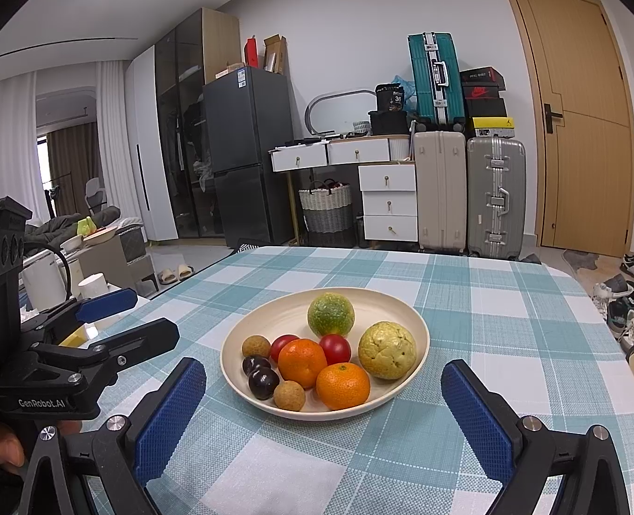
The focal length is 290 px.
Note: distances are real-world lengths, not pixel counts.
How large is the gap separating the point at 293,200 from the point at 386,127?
33.90 inches

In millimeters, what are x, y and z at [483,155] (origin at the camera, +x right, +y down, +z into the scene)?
(879, -565, 1273)

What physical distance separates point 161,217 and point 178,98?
1.334 metres

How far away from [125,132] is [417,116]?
318.9 centimetres

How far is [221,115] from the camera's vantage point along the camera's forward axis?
193.9 centimetres

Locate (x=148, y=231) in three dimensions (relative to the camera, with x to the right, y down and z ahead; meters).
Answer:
(-2.070, -0.359, 3.075)

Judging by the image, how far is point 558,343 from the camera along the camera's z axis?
0.212 metres

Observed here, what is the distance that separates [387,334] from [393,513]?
0.430ft

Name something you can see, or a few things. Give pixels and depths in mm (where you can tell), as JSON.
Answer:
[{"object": "table", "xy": [520, 315], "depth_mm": 274}, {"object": "cream plate", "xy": [245, 376]}]

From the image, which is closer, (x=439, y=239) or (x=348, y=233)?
(x=439, y=239)

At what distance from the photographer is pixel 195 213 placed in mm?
2612

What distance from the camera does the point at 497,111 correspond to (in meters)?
1.253

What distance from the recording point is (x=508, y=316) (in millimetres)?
278

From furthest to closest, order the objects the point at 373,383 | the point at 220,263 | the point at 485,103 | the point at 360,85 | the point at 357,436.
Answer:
the point at 360,85
the point at 485,103
the point at 220,263
the point at 373,383
the point at 357,436

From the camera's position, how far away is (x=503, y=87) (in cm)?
127.4

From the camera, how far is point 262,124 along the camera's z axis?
1.908 meters

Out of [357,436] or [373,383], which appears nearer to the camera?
[357,436]

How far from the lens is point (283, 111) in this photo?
2096 millimetres
